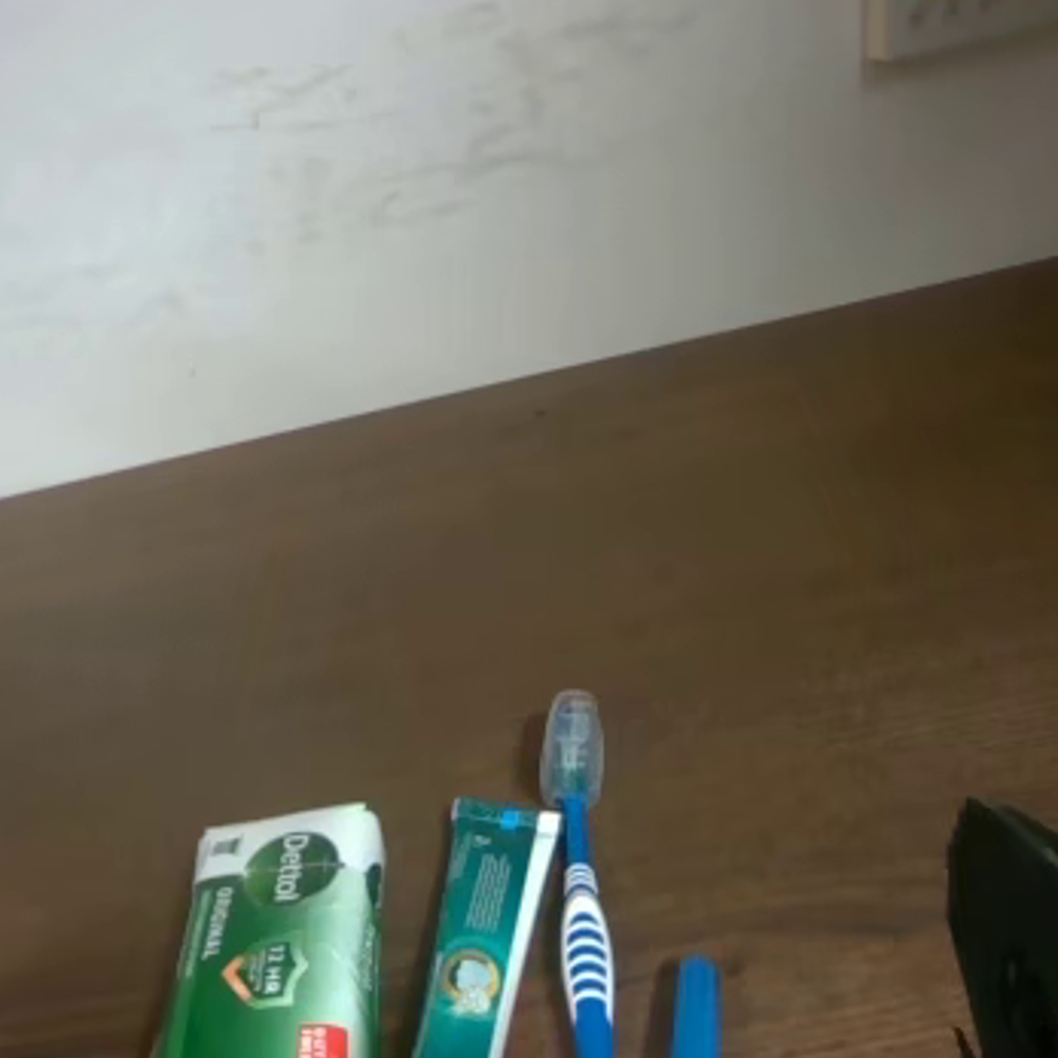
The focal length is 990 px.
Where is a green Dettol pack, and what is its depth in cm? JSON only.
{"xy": [272, 1004], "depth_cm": 24.2}
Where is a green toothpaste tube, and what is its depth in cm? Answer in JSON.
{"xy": [498, 861], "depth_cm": 29.0}
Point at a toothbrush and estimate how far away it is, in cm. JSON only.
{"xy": [571, 748], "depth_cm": 31.1}
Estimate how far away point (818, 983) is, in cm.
25.0
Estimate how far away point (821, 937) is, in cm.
26.0
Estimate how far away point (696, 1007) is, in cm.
24.1
